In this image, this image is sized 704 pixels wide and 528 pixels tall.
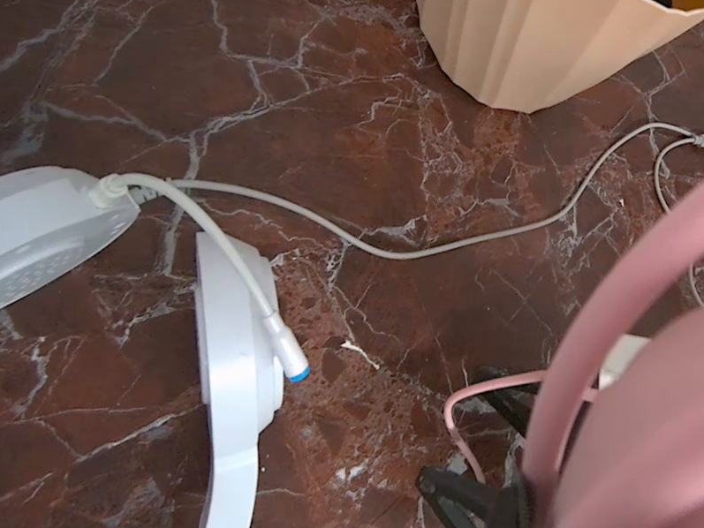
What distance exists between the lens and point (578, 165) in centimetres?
47.7

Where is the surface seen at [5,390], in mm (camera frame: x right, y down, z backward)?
(-153, 52, -352)

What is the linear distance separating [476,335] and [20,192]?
0.863 feet

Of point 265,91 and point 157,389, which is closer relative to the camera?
point 157,389

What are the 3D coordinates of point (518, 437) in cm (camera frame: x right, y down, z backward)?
(11.4, 11.1, -40.8)

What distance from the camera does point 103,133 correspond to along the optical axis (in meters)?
0.389

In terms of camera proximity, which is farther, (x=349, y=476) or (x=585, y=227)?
(x=585, y=227)

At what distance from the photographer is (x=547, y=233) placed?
0.453m

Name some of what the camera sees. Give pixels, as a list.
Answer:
- white cable (416,255)

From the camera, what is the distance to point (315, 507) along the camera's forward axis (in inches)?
14.63

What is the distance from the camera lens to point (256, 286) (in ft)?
0.891

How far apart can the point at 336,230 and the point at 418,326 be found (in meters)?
0.083

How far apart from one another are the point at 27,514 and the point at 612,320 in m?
0.334

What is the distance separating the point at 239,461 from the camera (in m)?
0.311

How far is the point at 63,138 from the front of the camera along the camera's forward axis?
384 millimetres

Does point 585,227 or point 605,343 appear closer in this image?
point 605,343

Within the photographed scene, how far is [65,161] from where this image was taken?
381 millimetres

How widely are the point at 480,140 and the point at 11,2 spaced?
29.4 cm
